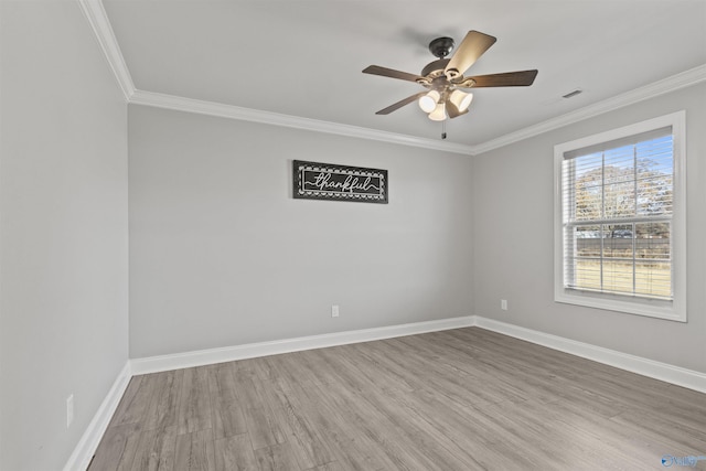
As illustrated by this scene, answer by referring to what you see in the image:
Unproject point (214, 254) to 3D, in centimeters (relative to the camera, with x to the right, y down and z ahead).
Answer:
(-138, 19, 341)

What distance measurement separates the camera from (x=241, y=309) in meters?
3.51

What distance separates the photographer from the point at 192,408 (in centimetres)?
246

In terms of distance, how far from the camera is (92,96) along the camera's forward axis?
6.86 feet

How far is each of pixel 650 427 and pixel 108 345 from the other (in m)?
3.65

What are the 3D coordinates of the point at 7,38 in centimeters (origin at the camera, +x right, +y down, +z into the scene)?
(-118, -68, 117)

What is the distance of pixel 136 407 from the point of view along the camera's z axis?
247 cm

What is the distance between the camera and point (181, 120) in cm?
331

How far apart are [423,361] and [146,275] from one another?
277 cm

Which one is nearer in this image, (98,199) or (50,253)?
(50,253)

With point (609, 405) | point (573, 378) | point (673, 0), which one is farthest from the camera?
point (573, 378)

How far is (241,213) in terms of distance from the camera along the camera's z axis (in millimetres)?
3541

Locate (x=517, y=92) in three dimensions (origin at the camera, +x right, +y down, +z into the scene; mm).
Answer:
(1504, -1308, 3121)

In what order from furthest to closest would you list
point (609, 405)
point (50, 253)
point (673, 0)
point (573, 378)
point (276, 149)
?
point (276, 149), point (573, 378), point (609, 405), point (673, 0), point (50, 253)

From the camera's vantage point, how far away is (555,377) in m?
3.01

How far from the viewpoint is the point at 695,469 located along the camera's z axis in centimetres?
181

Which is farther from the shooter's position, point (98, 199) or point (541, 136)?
point (541, 136)

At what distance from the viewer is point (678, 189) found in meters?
2.85

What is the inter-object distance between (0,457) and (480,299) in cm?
474

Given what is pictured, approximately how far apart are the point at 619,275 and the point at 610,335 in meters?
0.60

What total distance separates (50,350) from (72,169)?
886 mm

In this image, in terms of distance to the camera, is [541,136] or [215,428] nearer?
[215,428]

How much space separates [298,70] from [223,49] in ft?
1.87
